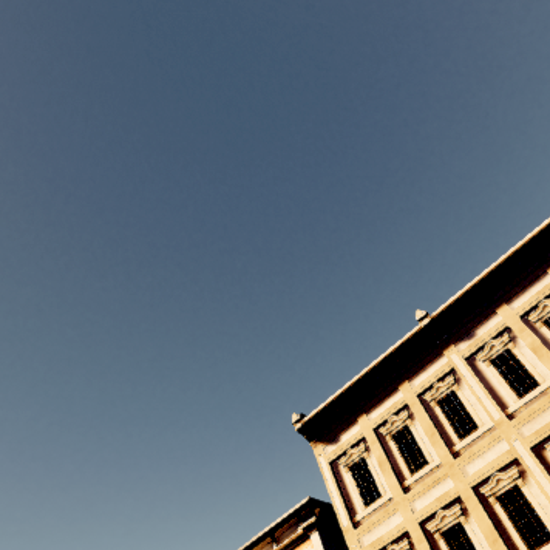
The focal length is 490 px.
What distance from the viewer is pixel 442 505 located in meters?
10.9

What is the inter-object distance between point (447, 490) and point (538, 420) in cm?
274

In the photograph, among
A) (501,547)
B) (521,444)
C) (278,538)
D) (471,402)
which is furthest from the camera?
(278,538)

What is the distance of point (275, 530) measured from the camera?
1522 centimetres

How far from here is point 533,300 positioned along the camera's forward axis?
12182 mm

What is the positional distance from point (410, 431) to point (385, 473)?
1.33m

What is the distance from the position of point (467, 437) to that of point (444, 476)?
113 centimetres

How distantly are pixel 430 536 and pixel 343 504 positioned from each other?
2.69 m

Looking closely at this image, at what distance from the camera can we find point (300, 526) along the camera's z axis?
580 inches

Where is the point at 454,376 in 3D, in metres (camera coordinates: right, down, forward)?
(4.93, 2.81, 12.79)

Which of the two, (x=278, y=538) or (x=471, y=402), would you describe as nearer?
(x=471, y=402)

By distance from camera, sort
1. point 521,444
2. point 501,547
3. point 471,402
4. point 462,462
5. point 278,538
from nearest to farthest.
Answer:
1. point 501,547
2. point 521,444
3. point 462,462
4. point 471,402
5. point 278,538

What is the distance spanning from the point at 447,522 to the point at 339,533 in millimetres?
5335

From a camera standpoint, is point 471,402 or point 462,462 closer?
point 462,462

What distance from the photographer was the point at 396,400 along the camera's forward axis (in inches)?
533

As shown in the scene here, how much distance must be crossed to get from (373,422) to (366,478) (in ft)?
5.17

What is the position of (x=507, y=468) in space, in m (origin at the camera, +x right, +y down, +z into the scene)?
(5.45, 4.55, 10.54)

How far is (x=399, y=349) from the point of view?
1374 cm

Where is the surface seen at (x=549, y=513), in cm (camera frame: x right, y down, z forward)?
(589, 513, 944)

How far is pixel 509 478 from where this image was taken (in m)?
10.3

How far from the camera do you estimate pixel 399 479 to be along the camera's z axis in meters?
12.3

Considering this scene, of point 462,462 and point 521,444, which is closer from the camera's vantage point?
point 521,444

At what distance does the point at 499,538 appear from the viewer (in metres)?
9.67
